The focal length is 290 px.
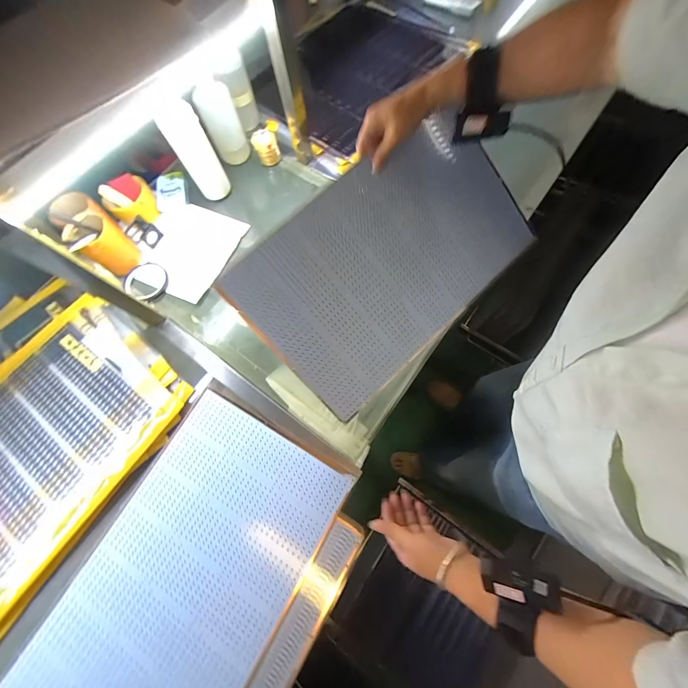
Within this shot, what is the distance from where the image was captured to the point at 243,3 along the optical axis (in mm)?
456

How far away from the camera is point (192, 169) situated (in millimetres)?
614

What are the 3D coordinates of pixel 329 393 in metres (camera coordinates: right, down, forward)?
(-0.025, 0.082, 0.486)

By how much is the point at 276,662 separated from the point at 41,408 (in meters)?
0.571

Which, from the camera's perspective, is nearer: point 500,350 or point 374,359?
point 374,359

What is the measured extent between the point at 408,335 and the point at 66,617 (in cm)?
68.8

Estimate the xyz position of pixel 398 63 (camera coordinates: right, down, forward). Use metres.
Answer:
(0.148, -0.764, 0.794)

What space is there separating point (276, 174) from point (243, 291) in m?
0.423

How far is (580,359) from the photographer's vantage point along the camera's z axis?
0.243 m

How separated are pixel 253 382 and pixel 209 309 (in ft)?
0.606

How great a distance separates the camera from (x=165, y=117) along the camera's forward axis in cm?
52.1

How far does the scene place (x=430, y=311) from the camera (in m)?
0.518

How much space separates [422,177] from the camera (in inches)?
20.04

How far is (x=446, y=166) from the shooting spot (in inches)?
20.42

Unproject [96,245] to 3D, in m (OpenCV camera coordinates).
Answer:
(-0.459, -0.183, 0.540)

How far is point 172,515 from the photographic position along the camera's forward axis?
0.477 m

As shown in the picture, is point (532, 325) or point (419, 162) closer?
point (419, 162)

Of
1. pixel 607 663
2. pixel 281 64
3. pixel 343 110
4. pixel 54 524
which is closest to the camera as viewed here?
pixel 607 663

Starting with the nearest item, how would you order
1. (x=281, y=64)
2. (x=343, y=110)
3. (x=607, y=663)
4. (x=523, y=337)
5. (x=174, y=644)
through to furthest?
(x=607, y=663)
(x=174, y=644)
(x=281, y=64)
(x=343, y=110)
(x=523, y=337)

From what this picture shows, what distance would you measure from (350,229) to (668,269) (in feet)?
1.205

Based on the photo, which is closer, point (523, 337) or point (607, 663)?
point (607, 663)

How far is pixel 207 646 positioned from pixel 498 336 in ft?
3.630

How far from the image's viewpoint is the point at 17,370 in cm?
54.8
